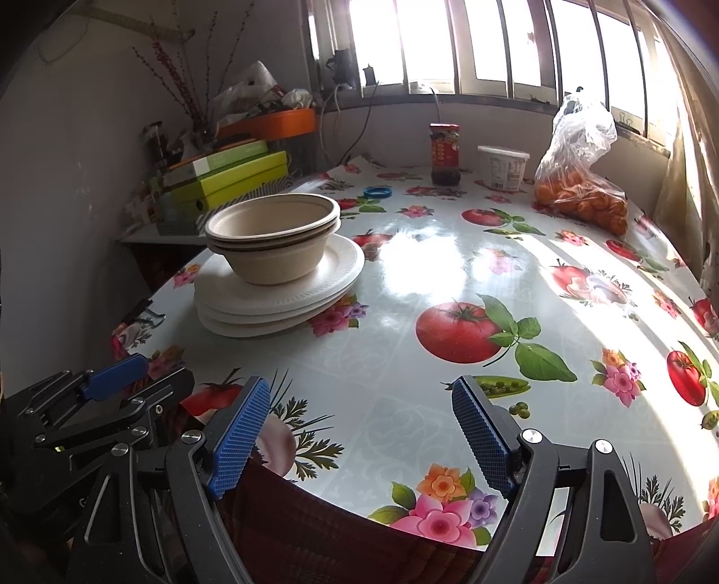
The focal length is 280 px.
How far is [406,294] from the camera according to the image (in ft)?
0.801

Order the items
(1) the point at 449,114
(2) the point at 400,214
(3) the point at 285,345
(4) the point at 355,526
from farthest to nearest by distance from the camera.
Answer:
(1) the point at 449,114 → (2) the point at 400,214 → (3) the point at 285,345 → (4) the point at 355,526

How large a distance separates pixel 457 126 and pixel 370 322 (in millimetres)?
492

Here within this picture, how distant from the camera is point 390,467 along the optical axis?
0.126 meters

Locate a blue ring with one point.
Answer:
(378,192)

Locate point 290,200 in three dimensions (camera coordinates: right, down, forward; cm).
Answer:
(-7.9, -12.2, 29.5)

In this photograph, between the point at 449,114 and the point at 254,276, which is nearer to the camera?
the point at 254,276

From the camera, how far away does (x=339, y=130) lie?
70.6 cm

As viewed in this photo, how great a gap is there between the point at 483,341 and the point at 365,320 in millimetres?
94

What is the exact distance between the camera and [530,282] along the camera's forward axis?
23.8 cm

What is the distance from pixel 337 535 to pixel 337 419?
0.070 m

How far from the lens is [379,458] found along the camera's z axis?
0.131 meters

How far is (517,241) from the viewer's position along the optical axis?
1.008 feet

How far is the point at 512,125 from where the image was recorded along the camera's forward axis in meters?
0.509

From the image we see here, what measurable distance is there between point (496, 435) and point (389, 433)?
0.080 meters

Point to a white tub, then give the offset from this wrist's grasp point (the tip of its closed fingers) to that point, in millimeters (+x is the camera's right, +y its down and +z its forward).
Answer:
(503,166), offset (293, -320, 326)

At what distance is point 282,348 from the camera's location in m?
0.208

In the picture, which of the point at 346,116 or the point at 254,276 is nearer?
the point at 254,276

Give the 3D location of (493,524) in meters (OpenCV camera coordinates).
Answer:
(0.065, 0.105, 0.090)

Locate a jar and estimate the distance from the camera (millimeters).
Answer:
(445, 155), 495 millimeters
